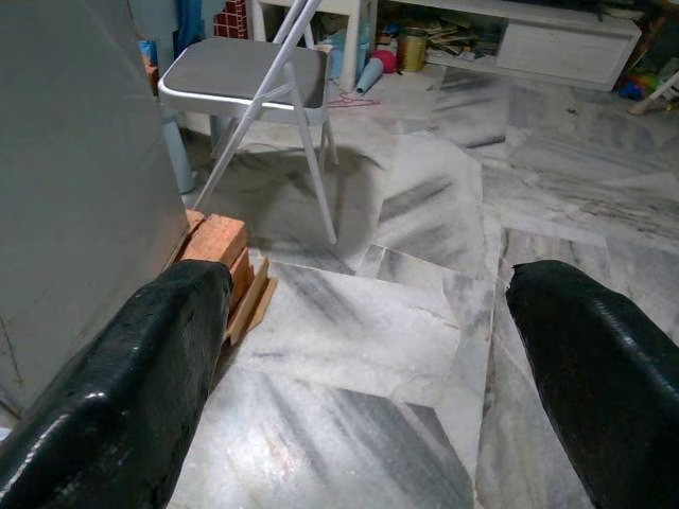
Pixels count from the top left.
Need the farther of the spot at (136,346) and the spot at (254,407) from the camera. the spot at (254,407)
the spot at (393,411) further than 15 inches from cam yes
Determine the distance from the spot at (386,354) to the spot at (393,411). In inches, please. 5.0 inches
